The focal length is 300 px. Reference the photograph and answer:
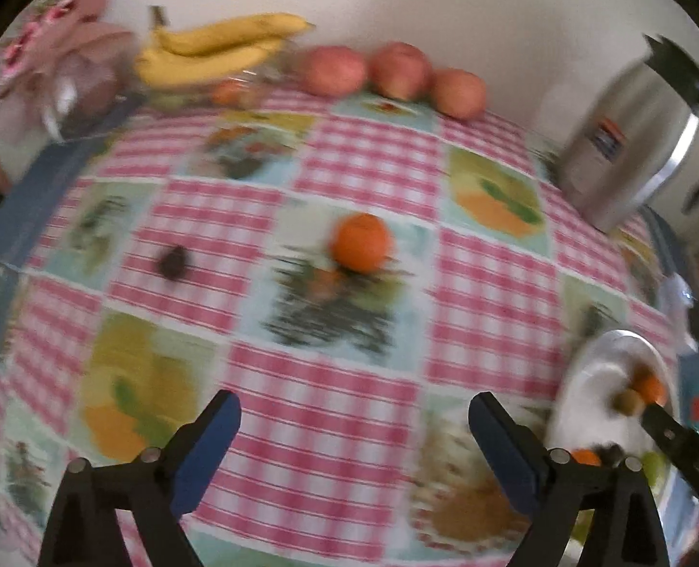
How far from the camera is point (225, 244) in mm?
207

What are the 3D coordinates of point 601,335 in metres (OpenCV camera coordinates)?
(0.193, 0.035, 0.164)

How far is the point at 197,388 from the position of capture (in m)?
0.161

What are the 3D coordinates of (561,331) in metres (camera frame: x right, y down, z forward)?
(0.176, 0.036, 0.199)

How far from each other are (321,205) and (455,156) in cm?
15.3

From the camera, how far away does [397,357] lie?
0.596 ft

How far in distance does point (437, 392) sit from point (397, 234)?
0.387ft

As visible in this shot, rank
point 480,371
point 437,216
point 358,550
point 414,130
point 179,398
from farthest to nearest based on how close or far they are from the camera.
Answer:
point 414,130 → point 437,216 → point 480,371 → point 179,398 → point 358,550

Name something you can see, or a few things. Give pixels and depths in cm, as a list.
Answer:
- small dark fruit (174,261): 18.0 cm
- lone orange (361,241): 18.2 cm
- bench (357,162): 25.1 cm

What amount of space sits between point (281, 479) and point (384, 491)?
62 mm

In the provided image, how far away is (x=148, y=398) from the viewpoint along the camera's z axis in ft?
0.500

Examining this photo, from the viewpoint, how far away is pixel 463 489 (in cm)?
14.5

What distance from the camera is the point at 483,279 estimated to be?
0.212m

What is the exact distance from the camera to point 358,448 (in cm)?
15.5

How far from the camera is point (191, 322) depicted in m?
0.179

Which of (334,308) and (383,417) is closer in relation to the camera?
(383,417)

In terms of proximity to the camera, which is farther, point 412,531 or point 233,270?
point 233,270

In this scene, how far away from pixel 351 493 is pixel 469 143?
1.130 ft
